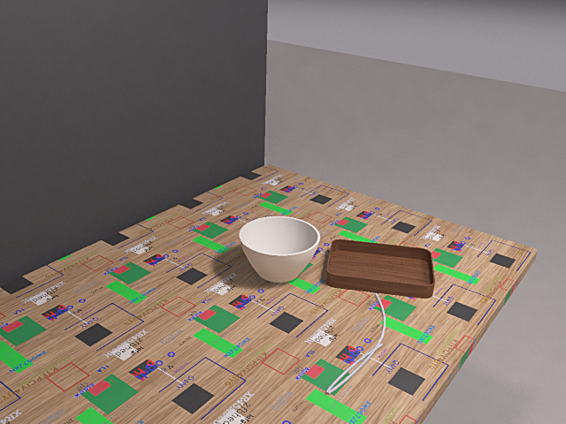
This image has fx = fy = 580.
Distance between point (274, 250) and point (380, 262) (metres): 0.205 meters
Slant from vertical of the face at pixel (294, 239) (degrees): 25°
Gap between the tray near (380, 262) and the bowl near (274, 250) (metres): 0.031 meters
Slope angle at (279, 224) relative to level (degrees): 75°
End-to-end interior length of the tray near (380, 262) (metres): 0.186 meters
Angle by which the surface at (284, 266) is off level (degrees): 69°
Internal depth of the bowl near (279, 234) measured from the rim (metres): 0.069 meters
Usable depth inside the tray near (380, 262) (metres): 0.025 meters
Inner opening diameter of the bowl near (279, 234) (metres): 0.137 meters
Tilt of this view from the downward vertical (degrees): 63°
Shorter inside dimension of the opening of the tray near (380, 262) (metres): 0.128 meters
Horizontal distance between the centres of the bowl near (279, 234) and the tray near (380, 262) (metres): 0.188 meters
